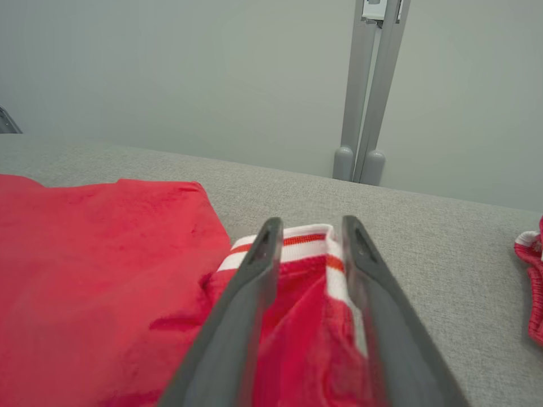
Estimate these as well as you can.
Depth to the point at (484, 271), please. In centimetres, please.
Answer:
about 21.7 cm
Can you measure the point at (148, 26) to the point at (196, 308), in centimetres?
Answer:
about 56.2 cm
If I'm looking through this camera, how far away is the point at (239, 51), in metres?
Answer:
about 0.505 m
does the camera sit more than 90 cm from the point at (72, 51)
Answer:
nope
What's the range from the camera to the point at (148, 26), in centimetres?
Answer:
about 52.6 cm
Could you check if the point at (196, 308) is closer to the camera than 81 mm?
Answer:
nope
